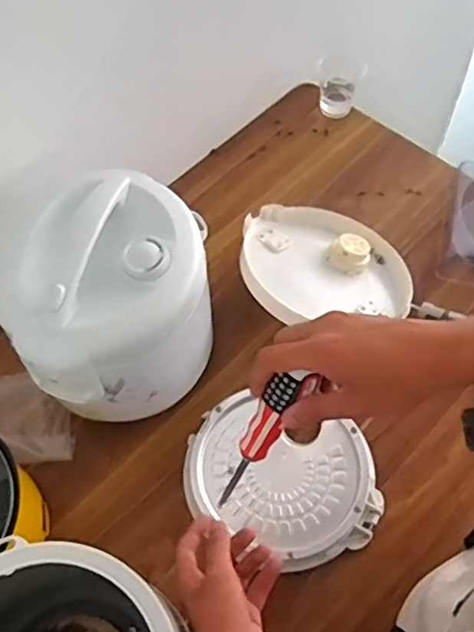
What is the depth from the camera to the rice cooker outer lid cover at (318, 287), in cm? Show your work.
Opposite edges: (239, 267), (408, 267)
Real size across the line of sight: about 20.3 cm
Size in the image = 408 - 239 = 169 px
Focal length: about 600 px
Depth = focal length * real size / size in the image = 600 * 20.3 / 169 = 72.1 cm
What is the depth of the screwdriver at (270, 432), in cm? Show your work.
Opposite edges: (319, 376), (218, 504)
Real size across the line of sight: about 12.9 cm
Size in the image = sqrt((319 - 218)^2 + (504 - 376)^2) = 163 px
Depth = focal length * real size / size in the image = 600 * 12.9 / 163 = 47.5 cm
